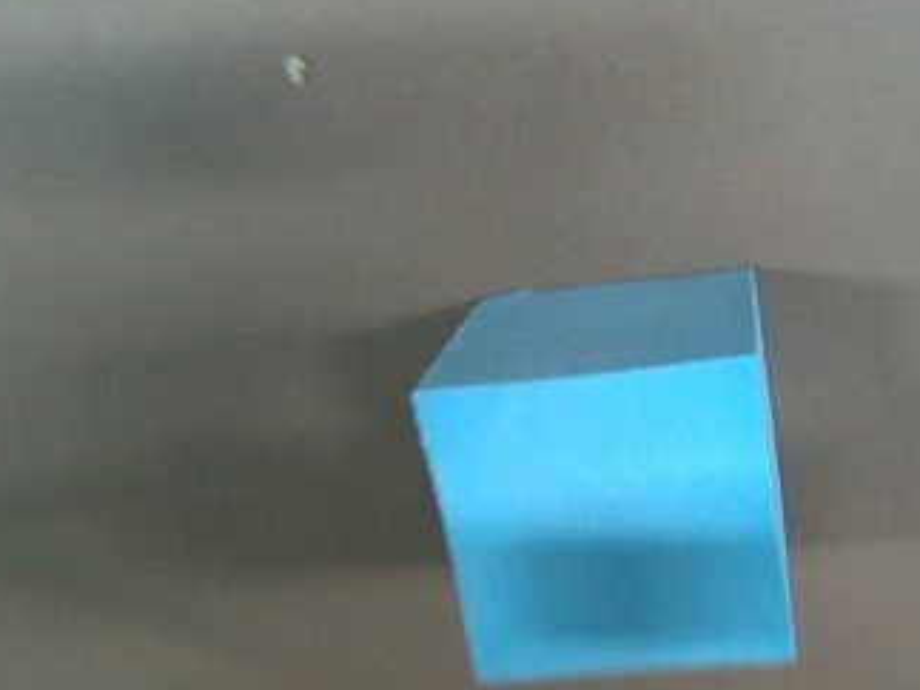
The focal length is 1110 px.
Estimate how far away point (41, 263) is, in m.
0.259
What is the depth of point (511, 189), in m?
0.244
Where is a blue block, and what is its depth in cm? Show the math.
Location: (596, 414)
Edges: (437, 499), (774, 465)
Size in the image = sqrt((774 - 437)**2 + (499 - 465)**2) = 339 px
Actual size ~ 5.8 cm
Distance = focal length * actual size / size in the image = 1110 * 5.8 / 339 = 19.0 cm
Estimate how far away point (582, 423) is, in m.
0.182
